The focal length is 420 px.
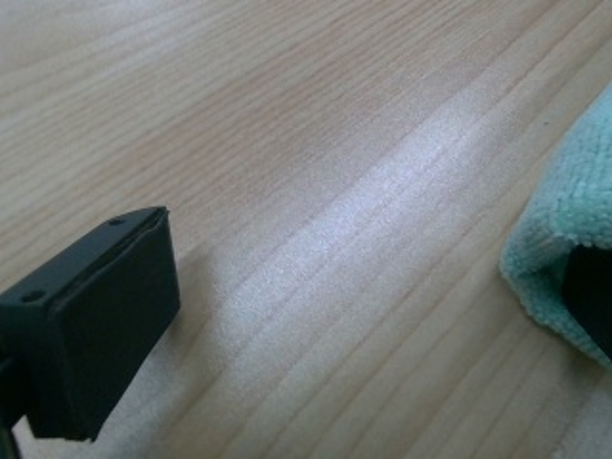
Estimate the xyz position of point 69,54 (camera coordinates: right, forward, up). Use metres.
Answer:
(-0.071, 0.132, 0.053)

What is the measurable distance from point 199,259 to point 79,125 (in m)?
0.055

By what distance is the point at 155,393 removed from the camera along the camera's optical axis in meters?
0.096

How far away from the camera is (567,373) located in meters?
0.091

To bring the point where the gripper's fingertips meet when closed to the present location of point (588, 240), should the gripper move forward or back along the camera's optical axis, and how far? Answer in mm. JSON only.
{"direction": "back", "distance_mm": 40}

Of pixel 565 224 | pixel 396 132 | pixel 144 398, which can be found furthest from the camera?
pixel 396 132

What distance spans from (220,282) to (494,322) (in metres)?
0.067

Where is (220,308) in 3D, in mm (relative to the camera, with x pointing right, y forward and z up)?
(-20, 102, -19)

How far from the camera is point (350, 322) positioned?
98 mm

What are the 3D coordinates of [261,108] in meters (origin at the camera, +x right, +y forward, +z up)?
(-0.013, 0.121, 0.035)

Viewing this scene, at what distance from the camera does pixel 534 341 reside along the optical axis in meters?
0.094

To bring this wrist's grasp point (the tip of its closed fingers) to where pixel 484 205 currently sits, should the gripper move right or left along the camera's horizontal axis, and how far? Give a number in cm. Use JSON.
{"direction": "right", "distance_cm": 3.3}

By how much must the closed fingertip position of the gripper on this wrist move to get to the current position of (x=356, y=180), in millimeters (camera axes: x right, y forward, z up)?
(-1, 5, 9)

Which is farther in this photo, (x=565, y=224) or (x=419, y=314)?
(x=419, y=314)

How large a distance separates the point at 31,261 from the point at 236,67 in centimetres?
7.6

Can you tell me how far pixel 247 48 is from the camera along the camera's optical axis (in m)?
0.129

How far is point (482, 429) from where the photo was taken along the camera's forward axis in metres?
0.088

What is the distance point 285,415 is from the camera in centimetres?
9.2

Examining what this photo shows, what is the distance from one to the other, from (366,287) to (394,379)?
2.2 centimetres

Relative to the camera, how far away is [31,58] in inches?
5.19

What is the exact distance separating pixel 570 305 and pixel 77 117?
0.135 metres

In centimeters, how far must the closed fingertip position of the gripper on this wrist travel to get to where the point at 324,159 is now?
1.9

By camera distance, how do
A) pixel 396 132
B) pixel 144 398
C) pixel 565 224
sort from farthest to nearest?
pixel 396 132, pixel 144 398, pixel 565 224

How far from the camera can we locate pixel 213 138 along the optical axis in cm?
11.8

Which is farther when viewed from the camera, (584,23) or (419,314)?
(584,23)
